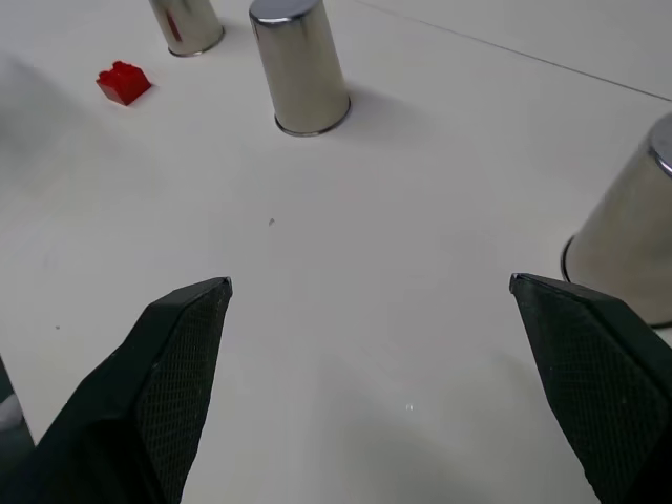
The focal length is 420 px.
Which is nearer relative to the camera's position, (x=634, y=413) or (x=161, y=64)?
(x=634, y=413)

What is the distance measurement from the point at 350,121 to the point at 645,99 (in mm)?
183

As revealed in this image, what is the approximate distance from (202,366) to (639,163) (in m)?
0.160

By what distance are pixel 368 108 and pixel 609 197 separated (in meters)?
0.176

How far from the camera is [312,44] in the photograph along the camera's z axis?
0.245 m

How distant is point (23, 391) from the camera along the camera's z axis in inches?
8.75

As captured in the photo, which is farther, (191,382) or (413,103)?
(413,103)

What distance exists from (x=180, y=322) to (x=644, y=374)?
74 millimetres

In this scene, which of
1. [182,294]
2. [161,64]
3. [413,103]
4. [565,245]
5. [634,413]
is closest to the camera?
[634,413]

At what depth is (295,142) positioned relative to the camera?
0.958ft

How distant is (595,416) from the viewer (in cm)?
7.0

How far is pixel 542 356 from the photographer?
0.088 metres

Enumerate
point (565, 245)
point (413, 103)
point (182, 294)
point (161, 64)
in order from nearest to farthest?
1. point (182, 294)
2. point (565, 245)
3. point (413, 103)
4. point (161, 64)

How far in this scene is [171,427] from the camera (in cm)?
6.6

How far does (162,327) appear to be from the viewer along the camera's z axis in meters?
0.070

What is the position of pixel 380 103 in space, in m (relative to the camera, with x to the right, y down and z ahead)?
(0.036, -0.106, 0.297)

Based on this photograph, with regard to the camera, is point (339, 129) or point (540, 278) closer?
point (540, 278)

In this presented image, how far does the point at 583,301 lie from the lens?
76 millimetres

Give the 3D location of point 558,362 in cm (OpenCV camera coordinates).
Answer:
(4.5, 2.2, 8.2)

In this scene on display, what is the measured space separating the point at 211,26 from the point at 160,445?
15.58 inches

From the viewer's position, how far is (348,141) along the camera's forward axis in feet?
0.927

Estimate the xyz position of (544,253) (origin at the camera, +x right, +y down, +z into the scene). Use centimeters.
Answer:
(10.7, 0.1, 20.6)

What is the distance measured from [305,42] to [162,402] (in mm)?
231
